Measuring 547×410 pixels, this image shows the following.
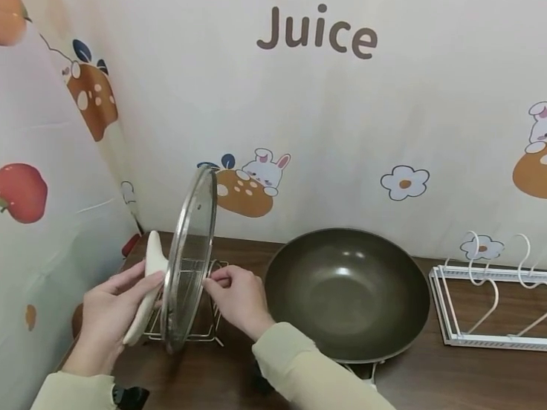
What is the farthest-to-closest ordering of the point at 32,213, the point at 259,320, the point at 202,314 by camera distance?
1. the point at 202,314
2. the point at 32,213
3. the point at 259,320

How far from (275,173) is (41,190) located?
0.366 meters

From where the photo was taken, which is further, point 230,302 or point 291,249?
point 291,249

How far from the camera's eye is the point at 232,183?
0.682 metres

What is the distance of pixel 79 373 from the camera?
1.305ft

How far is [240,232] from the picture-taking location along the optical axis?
2.509 feet

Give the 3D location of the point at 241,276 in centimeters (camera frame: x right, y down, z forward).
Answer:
(-4.5, 11.6, 50.2)

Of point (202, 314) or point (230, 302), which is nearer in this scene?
point (230, 302)

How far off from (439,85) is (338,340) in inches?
18.28

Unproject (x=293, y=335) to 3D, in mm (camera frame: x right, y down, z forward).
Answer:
(24, 183, 423)

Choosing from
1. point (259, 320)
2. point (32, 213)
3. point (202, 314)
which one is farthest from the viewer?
point (202, 314)

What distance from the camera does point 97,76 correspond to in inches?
24.91

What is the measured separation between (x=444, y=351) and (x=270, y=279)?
1.177 feet

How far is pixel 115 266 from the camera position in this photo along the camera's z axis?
771 mm

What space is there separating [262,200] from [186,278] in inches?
8.28

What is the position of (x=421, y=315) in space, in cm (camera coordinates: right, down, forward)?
(25.5, 21.3, 55.4)

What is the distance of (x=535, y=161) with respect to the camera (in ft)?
1.757

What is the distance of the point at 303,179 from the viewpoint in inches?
25.35

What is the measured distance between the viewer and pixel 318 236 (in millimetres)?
674

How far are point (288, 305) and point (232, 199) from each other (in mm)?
254

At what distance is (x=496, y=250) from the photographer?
27.14 inches

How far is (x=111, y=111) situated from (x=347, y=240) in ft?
1.647

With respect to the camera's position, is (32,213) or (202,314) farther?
(202,314)
